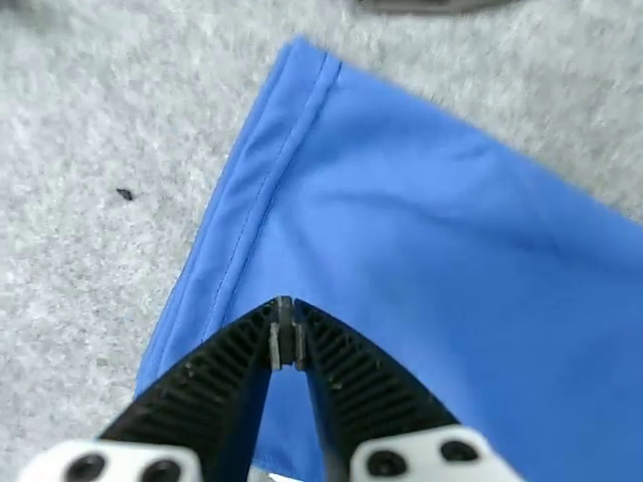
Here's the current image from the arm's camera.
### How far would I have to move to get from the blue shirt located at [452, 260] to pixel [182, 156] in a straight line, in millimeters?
113 mm.

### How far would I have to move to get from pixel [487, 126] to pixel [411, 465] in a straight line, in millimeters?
139 mm.

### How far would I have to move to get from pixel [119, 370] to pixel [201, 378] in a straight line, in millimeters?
109 mm.

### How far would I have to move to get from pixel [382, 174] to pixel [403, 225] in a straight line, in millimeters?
22 mm.

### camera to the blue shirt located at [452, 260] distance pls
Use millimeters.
182 mm.

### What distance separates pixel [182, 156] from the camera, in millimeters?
173 mm.

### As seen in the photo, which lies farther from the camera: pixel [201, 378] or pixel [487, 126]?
Pixel [487, 126].

